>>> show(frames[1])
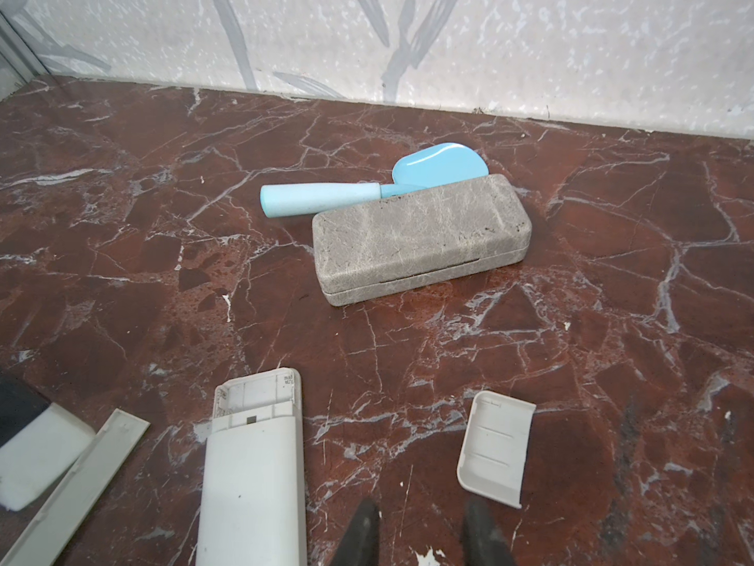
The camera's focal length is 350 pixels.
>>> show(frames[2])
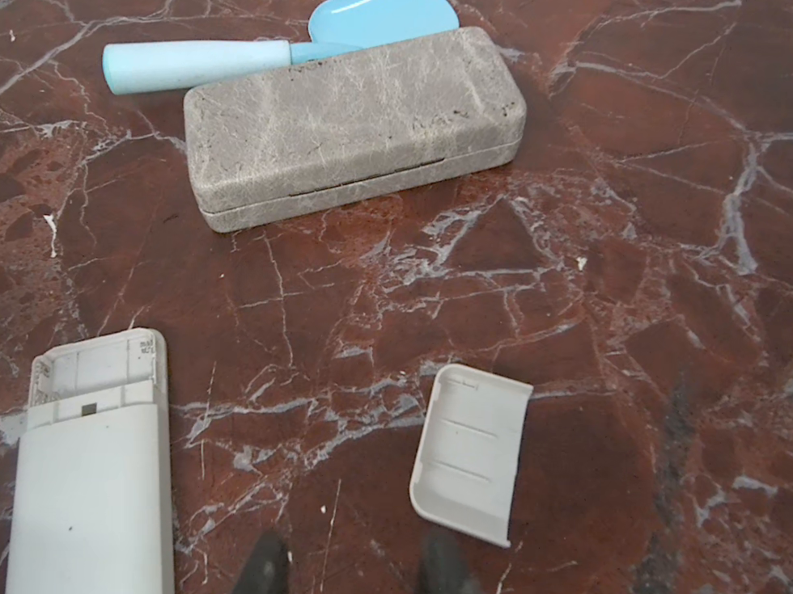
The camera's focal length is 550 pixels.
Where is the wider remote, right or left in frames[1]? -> left
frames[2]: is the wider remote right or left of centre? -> left
